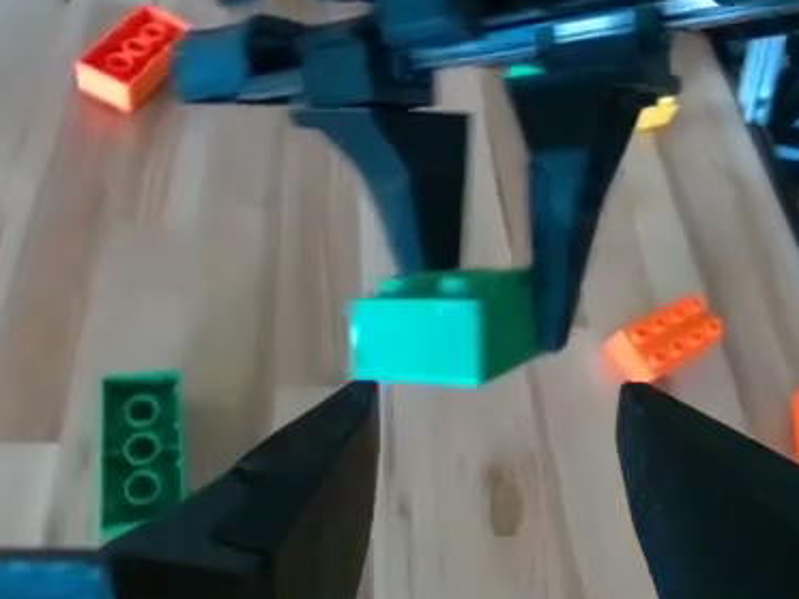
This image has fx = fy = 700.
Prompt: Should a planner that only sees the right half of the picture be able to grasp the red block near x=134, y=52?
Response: No.

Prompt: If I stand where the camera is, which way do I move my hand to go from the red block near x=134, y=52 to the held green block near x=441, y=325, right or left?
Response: Right.

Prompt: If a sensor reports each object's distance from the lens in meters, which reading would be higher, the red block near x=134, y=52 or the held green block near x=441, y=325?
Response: The red block.

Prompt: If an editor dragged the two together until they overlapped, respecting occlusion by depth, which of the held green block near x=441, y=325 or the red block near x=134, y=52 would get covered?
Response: The red block.

